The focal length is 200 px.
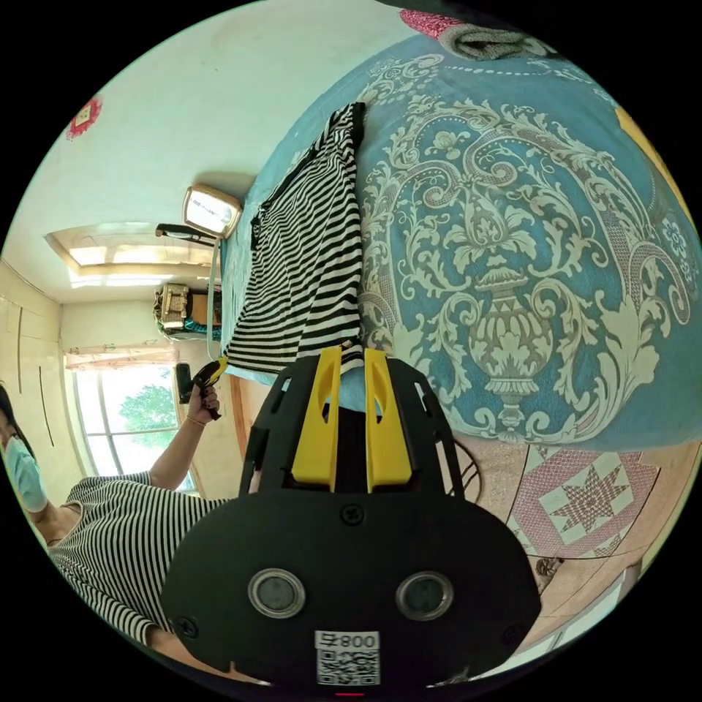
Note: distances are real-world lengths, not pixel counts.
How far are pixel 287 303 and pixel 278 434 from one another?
0.932ft

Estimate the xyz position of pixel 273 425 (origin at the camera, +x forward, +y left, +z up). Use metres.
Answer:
(0.073, 0.031, -0.027)

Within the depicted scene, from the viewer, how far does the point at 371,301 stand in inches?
7.59

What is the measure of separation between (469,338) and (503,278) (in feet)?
0.153

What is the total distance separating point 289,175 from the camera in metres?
0.326

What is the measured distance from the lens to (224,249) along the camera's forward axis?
85.5 cm

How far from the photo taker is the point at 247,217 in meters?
0.605

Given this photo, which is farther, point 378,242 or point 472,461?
point 472,461

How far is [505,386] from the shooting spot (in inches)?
4.22

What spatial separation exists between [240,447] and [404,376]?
3115 mm

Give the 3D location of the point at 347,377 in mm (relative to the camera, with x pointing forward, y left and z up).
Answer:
(216, 6, -23)

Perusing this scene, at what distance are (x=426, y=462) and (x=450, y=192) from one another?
0.188 meters

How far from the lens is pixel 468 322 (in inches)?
4.99

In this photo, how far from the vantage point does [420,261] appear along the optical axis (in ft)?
0.498

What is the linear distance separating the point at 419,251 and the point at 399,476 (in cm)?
16.1

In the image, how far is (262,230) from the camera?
431 millimetres

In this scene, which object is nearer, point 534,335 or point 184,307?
point 534,335

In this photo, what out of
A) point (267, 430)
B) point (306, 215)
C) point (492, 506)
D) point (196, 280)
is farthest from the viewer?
point (196, 280)

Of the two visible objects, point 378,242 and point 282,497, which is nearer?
point 282,497

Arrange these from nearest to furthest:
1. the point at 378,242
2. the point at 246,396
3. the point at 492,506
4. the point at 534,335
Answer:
the point at 534,335
the point at 378,242
the point at 492,506
the point at 246,396

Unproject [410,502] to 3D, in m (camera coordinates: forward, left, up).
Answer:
(0.046, -0.016, -0.040)

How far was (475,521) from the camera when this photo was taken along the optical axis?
4.0 cm

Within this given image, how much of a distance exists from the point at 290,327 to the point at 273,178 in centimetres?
50.1
